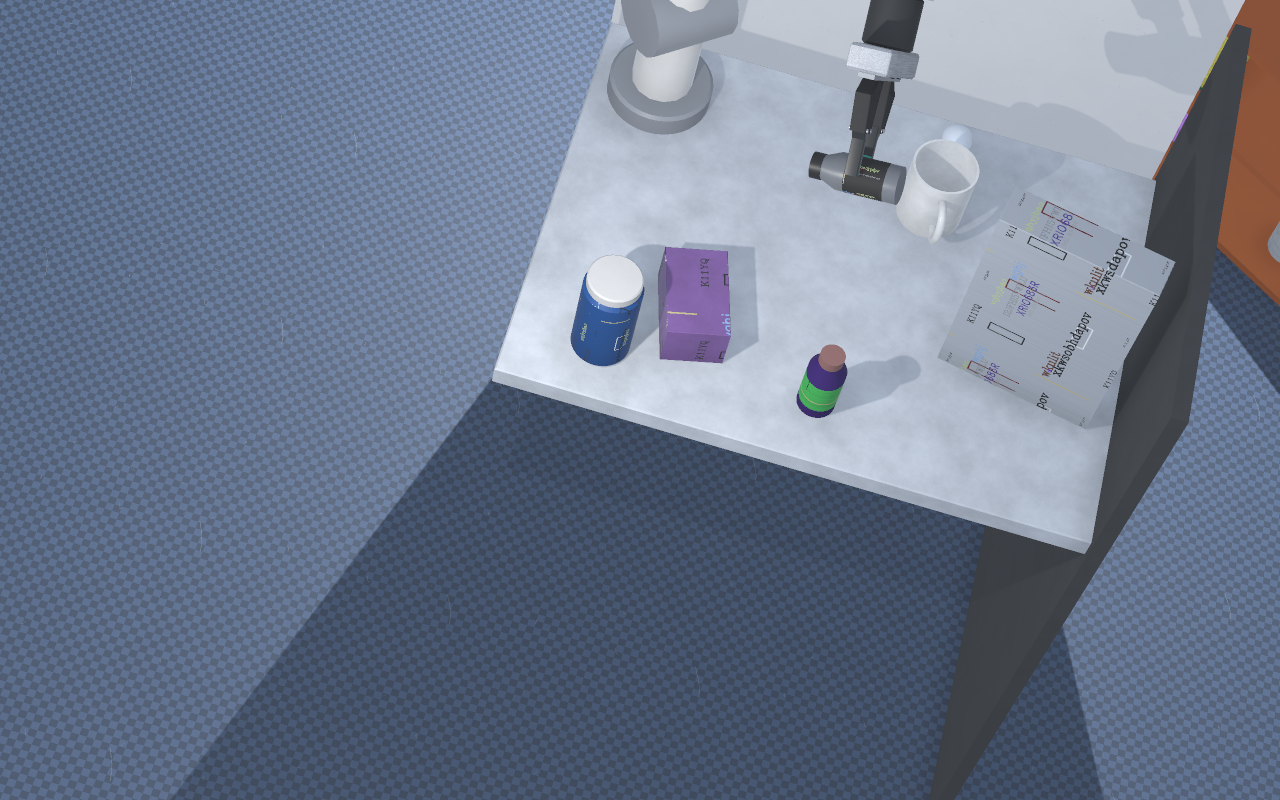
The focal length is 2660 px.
- How long would a straight line from the box seen at (694, 305) to the bottle seen at (868, 179) be (cm)? Just the number.
= 32
- How long would a straight line from point (1013, 342) to point (704, 355) be (cm)? Just the number.
= 37
- How long would a straight line from point (231, 440) to point (631, 121) be (cm)? Just the number.
= 98
- How long would a straight line from point (714, 352) to point (103, 502) be (cm)? Just the number.
= 117
- what depth is the bottle seen at (868, 179) at
Give it in cm. Just the number.
= 293
- Tell me the distance from the viewpoint to the box seen at (694, 305). Give it in cm. Just the number.
= 316
- How far off is point (1013, 342) from whoever took this picture (cm)? Just the number.
= 315
